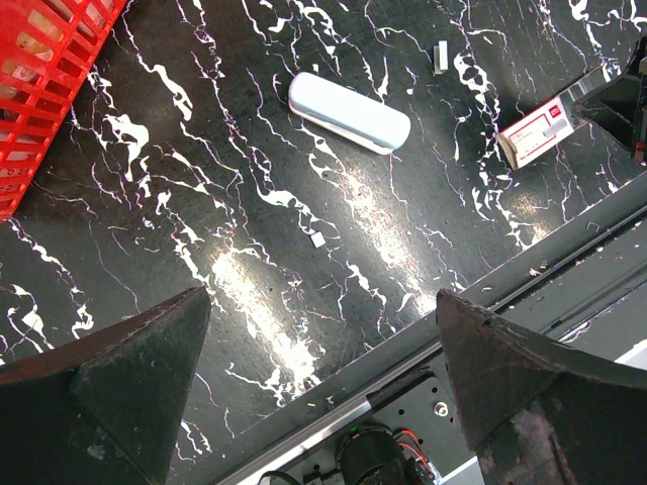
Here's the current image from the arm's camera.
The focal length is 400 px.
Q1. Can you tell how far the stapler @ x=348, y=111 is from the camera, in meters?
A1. 0.318

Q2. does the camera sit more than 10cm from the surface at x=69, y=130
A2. yep

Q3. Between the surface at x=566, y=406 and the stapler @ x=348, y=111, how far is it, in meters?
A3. 0.285

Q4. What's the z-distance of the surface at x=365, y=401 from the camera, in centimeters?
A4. 40.3

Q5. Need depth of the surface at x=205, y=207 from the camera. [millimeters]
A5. 357

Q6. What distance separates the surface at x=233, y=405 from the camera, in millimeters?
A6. 381

